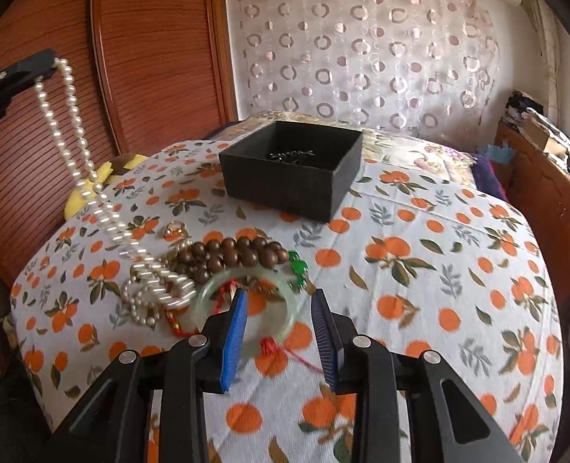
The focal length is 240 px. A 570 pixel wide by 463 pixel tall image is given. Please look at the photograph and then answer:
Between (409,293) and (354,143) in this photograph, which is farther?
(354,143)

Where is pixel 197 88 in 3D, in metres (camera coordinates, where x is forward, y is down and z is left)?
(1.015, -0.755, 0.450)

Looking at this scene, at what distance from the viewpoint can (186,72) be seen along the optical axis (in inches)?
35.58

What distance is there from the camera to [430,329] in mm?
137

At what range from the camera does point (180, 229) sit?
233mm

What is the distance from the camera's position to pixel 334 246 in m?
0.205

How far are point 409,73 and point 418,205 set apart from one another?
188.2 cm

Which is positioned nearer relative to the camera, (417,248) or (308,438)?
(308,438)

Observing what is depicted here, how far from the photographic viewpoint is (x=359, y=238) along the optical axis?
0.209 m

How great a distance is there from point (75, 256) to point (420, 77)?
2178 millimetres

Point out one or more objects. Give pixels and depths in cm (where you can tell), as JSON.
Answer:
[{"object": "necklace", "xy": [79, 132]}, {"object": "open black box", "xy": [292, 169], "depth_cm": 20.3}, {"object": "gold ring", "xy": [175, 230]}, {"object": "brown bead bracelet", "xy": [235, 253]}, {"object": "pale green jade bangle", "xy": [248, 309]}, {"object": "orange-print cloth", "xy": [434, 286], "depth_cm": 16.3}]

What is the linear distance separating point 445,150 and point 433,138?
794mm

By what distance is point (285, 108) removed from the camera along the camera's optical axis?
2.020 m

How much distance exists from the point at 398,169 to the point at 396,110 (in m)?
1.806

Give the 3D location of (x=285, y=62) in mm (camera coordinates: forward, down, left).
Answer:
(1714, -1498, -13)

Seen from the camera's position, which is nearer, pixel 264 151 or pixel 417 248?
pixel 417 248

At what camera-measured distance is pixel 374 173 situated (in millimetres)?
297

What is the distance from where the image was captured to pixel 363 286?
0.171 m
